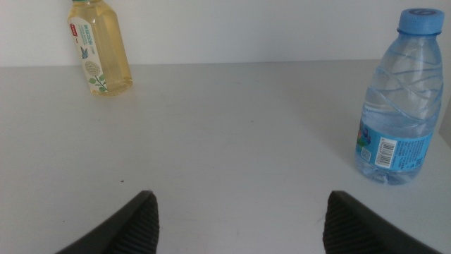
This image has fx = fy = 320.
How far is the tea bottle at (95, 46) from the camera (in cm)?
49.4
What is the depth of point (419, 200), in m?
0.312
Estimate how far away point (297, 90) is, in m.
0.515
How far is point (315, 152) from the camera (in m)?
0.382
